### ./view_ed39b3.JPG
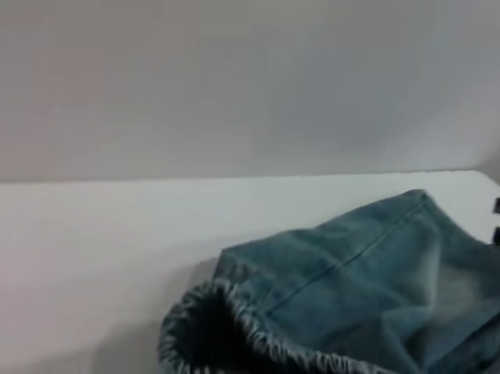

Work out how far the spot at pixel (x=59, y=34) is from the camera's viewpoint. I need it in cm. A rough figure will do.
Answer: 28 cm
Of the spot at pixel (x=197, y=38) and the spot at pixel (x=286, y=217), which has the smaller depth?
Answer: the spot at pixel (x=197, y=38)
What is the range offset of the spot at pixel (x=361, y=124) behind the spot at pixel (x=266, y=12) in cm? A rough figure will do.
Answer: 18 cm
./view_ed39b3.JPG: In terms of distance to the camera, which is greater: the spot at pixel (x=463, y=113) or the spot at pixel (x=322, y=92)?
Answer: the spot at pixel (x=463, y=113)
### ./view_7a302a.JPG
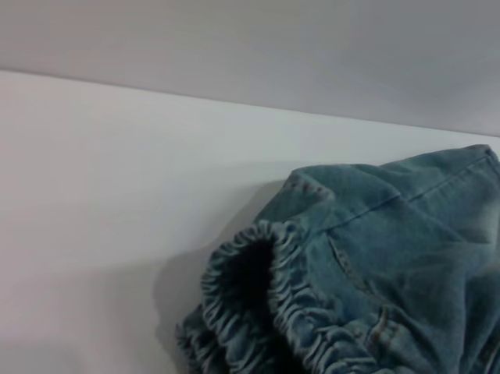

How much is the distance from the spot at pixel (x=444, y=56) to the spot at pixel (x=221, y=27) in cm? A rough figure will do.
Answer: 25 cm
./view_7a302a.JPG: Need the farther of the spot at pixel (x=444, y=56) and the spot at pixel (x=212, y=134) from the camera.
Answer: the spot at pixel (x=444, y=56)
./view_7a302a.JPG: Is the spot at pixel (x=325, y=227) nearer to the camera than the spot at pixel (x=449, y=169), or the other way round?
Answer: the spot at pixel (x=325, y=227)
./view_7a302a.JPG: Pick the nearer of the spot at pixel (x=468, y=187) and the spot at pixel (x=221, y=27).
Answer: the spot at pixel (x=221, y=27)
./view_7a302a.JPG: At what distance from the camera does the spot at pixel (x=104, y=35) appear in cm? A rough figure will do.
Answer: 32 cm
